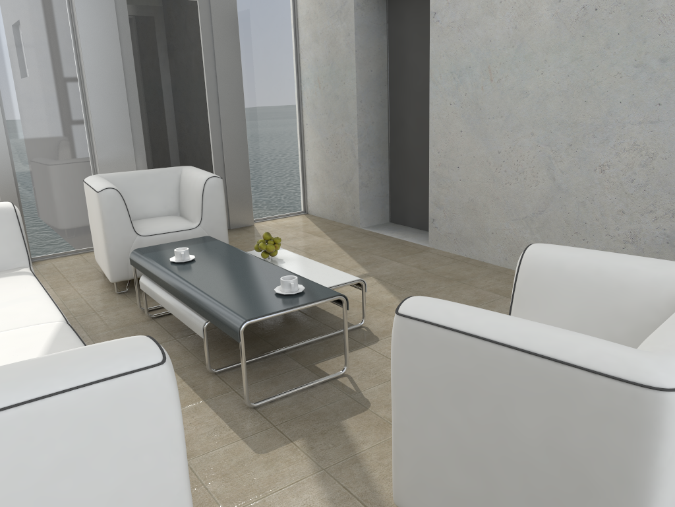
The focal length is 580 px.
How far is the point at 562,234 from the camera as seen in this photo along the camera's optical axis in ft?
11.9

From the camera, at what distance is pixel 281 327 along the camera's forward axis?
10.5ft

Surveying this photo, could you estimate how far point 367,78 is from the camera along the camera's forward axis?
200 inches

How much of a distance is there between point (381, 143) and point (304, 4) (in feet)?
4.89

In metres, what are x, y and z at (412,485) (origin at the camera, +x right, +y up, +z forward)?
(0.21, -0.63, 1.59)

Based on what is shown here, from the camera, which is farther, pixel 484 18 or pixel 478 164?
pixel 478 164

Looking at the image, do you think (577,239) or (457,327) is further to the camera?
(577,239)

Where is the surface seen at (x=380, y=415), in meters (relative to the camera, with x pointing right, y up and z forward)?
(0.17, -0.63, 2.29)

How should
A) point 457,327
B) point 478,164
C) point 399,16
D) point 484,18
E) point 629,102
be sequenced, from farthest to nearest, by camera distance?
1. point 399,16
2. point 478,164
3. point 484,18
4. point 629,102
5. point 457,327

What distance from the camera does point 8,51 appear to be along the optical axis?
4.31 m

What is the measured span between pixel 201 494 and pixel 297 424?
481 mm

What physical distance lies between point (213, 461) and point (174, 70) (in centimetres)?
381

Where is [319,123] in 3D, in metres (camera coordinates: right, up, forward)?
(-0.17, 1.25, 5.60)

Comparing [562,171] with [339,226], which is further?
[339,226]

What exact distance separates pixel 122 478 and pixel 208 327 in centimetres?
197

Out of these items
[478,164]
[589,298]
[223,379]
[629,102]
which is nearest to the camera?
[589,298]

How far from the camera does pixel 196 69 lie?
16.6 ft

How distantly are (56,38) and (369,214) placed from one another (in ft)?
9.57

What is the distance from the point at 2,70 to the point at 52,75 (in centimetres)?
33

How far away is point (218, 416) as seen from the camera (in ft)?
7.65

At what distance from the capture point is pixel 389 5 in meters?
5.01

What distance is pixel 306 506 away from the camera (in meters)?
1.81

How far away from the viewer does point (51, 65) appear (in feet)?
14.7
